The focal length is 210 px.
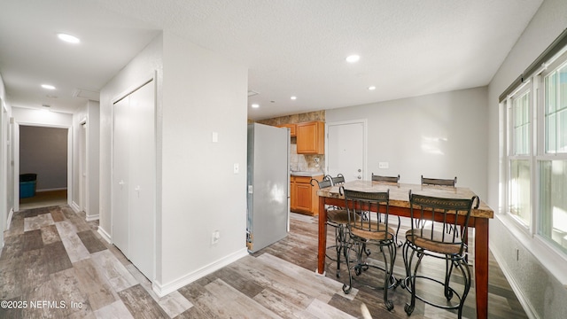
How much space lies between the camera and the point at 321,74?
2924 millimetres

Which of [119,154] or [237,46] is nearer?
[237,46]

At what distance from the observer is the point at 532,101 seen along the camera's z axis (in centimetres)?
182

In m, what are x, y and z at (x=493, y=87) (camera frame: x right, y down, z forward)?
(3.02, -1.04, 2.96)

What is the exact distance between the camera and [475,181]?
3447mm

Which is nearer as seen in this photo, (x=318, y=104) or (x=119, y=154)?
(x=119, y=154)

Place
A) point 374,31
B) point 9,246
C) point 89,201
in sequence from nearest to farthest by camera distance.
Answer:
point 374,31 < point 9,246 < point 89,201

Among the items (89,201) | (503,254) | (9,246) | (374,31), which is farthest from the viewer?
(89,201)

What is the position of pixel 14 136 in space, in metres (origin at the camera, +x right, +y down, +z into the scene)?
(-5.87, -0.51, 4.50)

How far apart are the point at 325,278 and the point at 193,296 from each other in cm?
131

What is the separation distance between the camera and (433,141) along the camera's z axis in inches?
148

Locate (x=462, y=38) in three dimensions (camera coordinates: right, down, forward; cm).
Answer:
(172, -116, 198)

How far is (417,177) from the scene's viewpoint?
155 inches

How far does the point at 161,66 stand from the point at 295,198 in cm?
377

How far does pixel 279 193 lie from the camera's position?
3.27 meters

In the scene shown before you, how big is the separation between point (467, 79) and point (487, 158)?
1.32 metres

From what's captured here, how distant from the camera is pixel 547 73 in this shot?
65.4 inches

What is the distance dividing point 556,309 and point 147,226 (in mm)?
3285

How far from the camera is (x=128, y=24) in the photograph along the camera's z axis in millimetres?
1806

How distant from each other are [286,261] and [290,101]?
306 cm

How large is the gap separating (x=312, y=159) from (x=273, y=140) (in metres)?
2.55

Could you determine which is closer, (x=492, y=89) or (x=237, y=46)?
(x=237, y=46)

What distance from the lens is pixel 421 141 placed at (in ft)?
12.7
